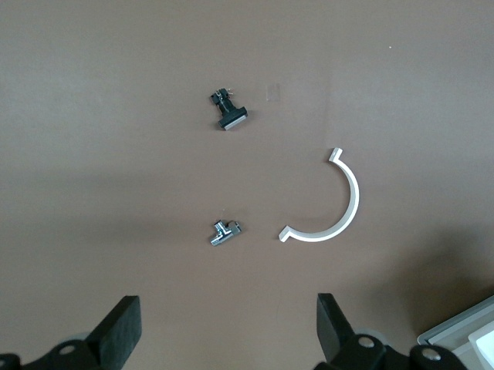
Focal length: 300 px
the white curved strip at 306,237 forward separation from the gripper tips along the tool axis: 380 mm
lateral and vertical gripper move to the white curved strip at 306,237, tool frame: 113 mm right, then 60 mm down
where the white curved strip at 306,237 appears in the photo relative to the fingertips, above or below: above
